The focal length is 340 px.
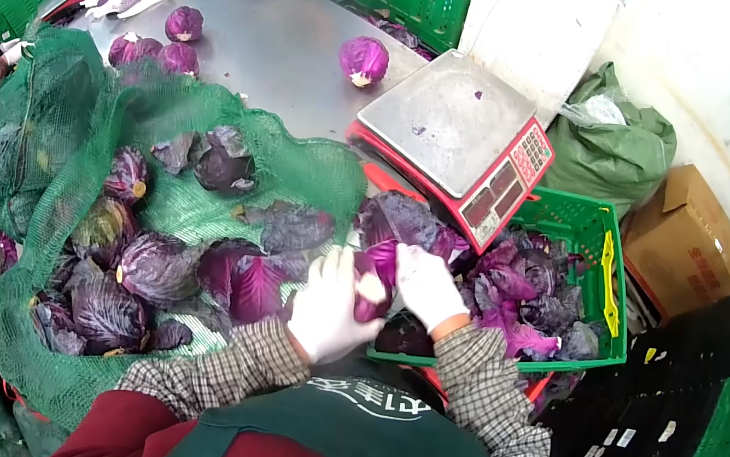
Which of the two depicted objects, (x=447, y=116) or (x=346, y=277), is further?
(x=447, y=116)

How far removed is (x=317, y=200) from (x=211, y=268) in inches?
8.21

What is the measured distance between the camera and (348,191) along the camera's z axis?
1.792 ft

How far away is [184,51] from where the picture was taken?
60.4cm

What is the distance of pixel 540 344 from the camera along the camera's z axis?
0.580 m

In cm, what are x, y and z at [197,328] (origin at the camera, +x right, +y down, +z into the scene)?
(-26.8, 17.0, 48.3)

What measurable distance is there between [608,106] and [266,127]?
1.145 metres

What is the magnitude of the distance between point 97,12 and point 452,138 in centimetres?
130.6

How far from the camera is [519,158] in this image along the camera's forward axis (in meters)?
0.568

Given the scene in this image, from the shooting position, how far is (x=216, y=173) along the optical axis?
0.495 meters

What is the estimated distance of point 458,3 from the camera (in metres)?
1.025

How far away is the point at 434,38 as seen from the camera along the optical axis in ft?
3.991

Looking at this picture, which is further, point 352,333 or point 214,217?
point 214,217

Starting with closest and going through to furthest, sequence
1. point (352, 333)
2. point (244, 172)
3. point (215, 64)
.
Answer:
point (352, 333) → point (244, 172) → point (215, 64)

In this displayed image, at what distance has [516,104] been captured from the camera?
0.573m

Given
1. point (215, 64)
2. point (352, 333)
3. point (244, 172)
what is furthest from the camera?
point (215, 64)

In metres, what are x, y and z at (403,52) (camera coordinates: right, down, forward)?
(0.106, -0.437, 0.757)

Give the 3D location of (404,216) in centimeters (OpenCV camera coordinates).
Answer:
(6.5, -2.0, 55.4)

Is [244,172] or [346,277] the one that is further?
[244,172]

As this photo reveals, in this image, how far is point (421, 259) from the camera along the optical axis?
0.430m

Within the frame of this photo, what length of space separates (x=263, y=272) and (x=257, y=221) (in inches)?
3.44

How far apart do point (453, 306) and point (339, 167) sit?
0.952 ft

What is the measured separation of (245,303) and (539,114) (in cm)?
122.9
